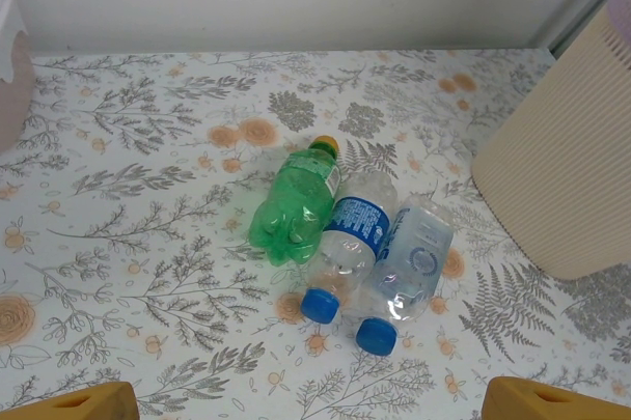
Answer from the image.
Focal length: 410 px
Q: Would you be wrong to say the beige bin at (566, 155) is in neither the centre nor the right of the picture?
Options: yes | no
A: yes
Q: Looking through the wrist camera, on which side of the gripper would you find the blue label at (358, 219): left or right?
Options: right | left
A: right
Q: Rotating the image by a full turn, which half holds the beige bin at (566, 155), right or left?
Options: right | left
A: right
